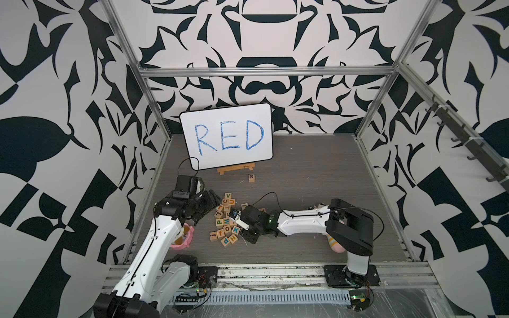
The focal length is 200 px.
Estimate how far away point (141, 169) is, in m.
1.00
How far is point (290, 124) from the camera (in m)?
1.22
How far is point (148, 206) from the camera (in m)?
0.97
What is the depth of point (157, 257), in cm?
45.1
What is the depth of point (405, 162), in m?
0.90
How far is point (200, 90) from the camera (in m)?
1.03
